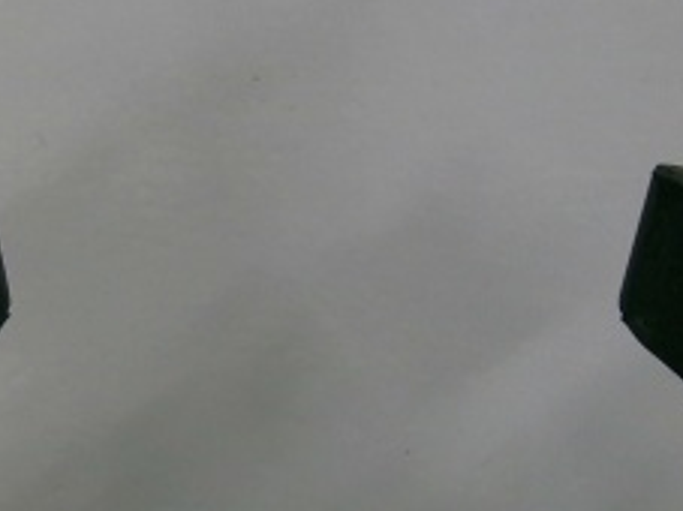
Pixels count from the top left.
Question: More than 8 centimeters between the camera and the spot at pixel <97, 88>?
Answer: Yes.

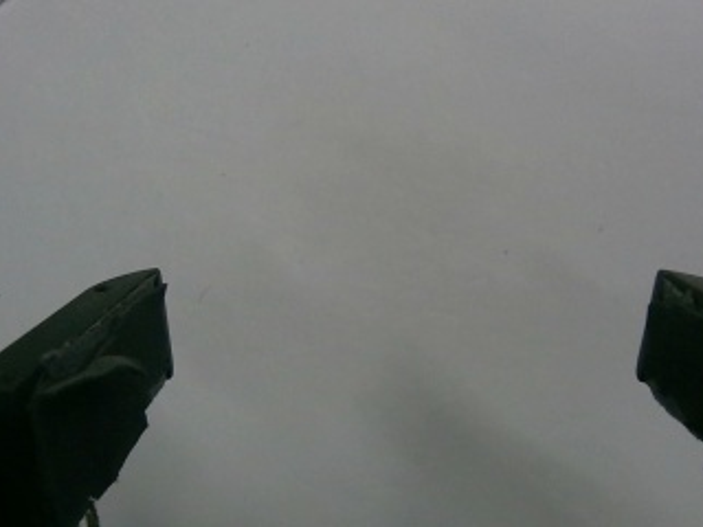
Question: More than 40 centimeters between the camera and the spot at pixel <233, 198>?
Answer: No.

